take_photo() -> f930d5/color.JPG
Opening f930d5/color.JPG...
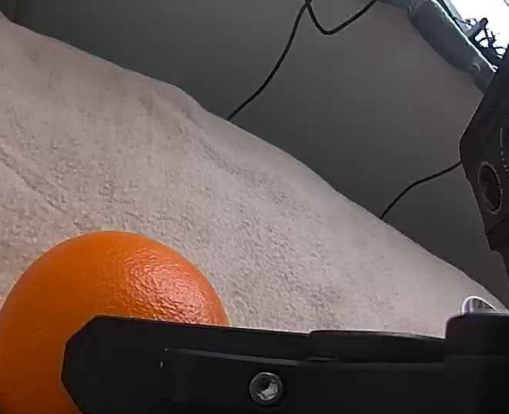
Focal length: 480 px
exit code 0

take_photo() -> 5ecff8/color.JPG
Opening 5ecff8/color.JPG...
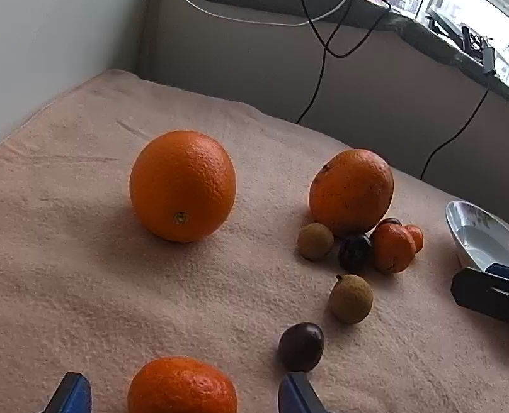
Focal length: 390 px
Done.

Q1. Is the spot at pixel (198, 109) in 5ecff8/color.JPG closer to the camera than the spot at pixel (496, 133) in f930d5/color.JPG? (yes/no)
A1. no

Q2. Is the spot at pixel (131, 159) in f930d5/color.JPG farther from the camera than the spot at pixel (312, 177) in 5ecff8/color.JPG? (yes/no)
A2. no

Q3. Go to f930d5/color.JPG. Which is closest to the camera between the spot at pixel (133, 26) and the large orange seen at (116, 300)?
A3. large orange seen at (116, 300)

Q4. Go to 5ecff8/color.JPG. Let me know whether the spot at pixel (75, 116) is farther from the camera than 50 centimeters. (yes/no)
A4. no

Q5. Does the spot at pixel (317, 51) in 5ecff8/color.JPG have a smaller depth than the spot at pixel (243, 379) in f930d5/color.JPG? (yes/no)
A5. no

